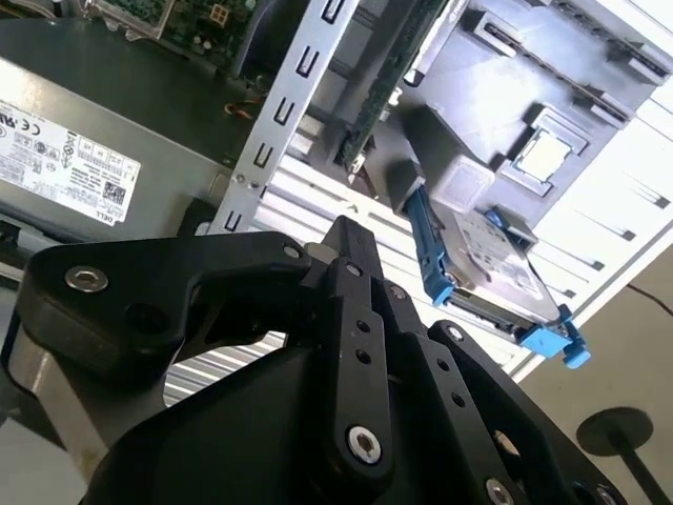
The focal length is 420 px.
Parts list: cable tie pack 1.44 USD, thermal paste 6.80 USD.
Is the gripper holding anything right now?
No, it doesn't appear to be holding anything.
Work out how far point <344, 178> is from the camera's viewpoint. (Unit: metres)
Approximately 0.370 metres
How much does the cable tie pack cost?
1.44 USD
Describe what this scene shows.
A black robotic gripper is in the foreground, in front of the open metal case of a computer. Inside the case are green circuit boards, a slotted metal bar, a metal box with a white label, and a drive in a blue holder. A beige surface and a round dark base with a pole can be seen at the lower right.
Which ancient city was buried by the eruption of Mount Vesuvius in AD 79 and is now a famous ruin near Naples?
The city was Pompeii, though nearby Herculaneum was buried as well.
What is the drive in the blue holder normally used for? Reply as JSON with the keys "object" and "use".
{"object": "hard drive", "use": "storing computer files and data"}
